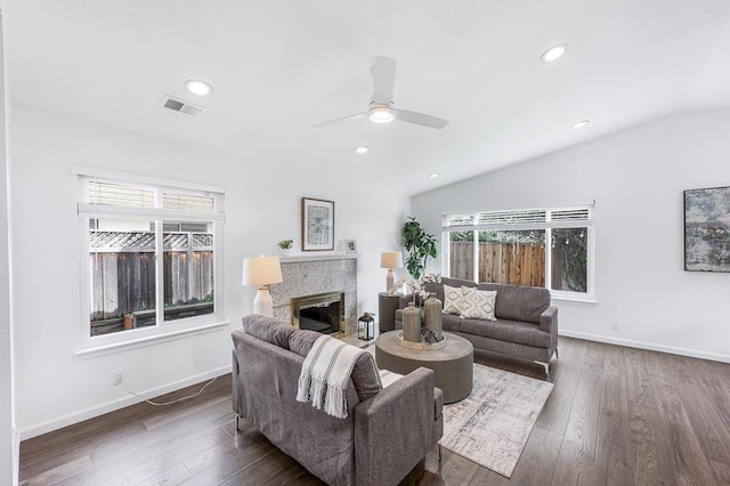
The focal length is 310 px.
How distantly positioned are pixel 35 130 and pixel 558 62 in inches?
161

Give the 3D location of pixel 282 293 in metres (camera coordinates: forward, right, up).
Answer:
(3.95, -1.06, -0.65)

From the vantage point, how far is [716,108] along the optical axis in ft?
12.3

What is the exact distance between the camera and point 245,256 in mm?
3633

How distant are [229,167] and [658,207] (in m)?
5.46

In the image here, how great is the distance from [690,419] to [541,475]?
1.69 metres

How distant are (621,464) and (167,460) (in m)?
3.07

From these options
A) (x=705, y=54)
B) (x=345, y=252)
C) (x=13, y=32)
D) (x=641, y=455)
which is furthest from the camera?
(x=345, y=252)

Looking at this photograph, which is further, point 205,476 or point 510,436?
point 510,436

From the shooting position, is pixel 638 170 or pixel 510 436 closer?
pixel 510 436

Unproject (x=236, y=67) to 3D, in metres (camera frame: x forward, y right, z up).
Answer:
(2.07, -0.86, 1.17)

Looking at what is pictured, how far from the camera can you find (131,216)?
283 cm

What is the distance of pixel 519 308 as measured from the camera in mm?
3969

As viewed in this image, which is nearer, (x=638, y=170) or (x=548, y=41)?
(x=548, y=41)

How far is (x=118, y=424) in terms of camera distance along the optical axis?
253 cm

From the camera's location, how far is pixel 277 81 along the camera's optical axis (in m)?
2.29

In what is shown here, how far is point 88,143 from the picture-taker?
8.50 feet

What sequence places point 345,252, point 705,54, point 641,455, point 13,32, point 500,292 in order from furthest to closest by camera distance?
point 345,252
point 500,292
point 705,54
point 641,455
point 13,32

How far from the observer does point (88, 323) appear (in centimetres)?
264

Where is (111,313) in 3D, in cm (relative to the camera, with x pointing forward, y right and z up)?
(282, -231, -64)

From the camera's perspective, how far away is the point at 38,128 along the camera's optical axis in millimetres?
2363

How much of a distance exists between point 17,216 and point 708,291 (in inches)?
277

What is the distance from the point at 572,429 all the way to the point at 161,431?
3241mm
